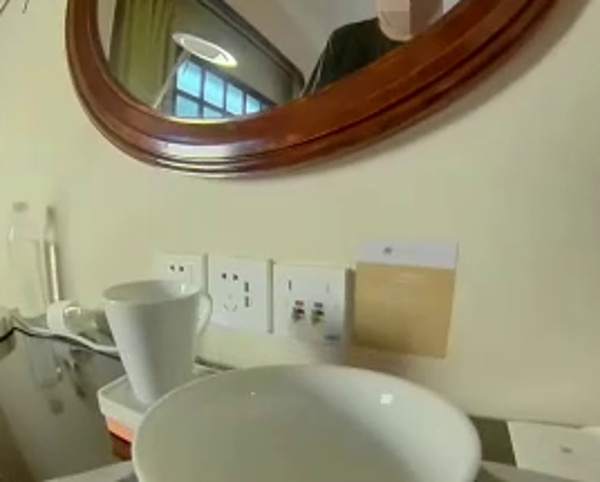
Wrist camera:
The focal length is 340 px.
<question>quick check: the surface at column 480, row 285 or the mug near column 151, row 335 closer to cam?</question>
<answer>The mug near column 151, row 335, it seems.</answer>
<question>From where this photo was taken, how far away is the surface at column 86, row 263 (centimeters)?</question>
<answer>The surface at column 86, row 263 sits about 54.2 centimeters away.</answer>
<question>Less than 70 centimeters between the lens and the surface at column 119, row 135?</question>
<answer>yes</answer>
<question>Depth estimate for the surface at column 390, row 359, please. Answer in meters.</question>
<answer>It's 0.335 meters away.</answer>
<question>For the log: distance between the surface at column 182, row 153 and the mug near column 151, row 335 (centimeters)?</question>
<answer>About 24.0 centimeters, straight-line.</answer>
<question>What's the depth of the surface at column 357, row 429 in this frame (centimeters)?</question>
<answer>8.8 centimeters or so.</answer>
